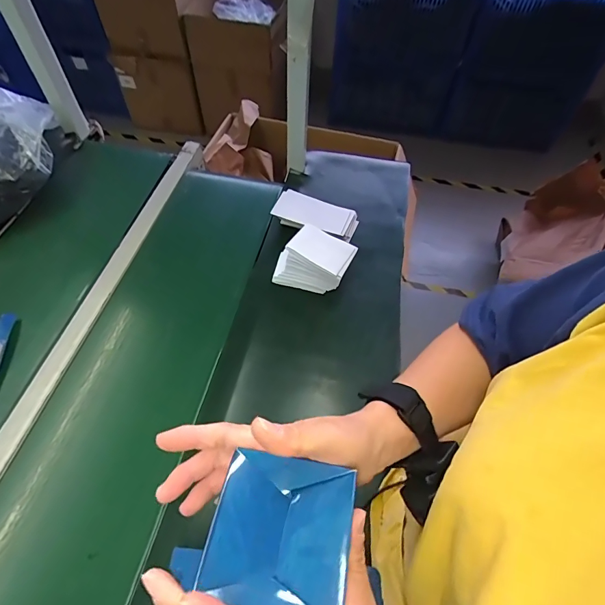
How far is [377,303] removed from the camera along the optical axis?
0.734 m

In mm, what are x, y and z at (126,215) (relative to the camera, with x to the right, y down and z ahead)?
(-441, -218, 957)

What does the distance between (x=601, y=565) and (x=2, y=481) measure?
2.294 feet

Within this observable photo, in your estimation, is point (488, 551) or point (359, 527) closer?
point (488, 551)

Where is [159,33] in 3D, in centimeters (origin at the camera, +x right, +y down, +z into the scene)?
(-56.6, -106.5, 151.0)

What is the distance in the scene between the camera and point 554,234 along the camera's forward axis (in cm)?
137.8

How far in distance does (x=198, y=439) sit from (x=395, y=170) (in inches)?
32.08

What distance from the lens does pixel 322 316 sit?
2.360 feet

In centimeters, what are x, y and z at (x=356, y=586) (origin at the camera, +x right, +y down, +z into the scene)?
(3.2, 17.1, 22.9)

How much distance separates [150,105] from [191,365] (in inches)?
59.79

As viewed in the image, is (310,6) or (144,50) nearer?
(310,6)

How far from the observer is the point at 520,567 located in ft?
0.636

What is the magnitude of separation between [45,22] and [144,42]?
0.436 meters

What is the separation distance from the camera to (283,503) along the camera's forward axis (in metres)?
0.240

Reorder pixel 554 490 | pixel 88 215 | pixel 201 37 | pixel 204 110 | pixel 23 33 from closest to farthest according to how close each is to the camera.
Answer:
pixel 554 490 < pixel 23 33 < pixel 88 215 < pixel 201 37 < pixel 204 110

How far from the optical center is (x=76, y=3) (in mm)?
1484

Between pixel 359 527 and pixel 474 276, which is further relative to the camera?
pixel 474 276

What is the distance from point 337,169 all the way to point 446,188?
1031 millimetres

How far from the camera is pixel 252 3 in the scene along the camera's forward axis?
58.88 inches

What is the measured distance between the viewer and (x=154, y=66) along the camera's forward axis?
1.609 metres

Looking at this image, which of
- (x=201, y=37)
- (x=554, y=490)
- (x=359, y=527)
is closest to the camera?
(x=554, y=490)

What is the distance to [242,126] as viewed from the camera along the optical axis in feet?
4.211

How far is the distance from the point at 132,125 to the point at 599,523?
7.511 feet
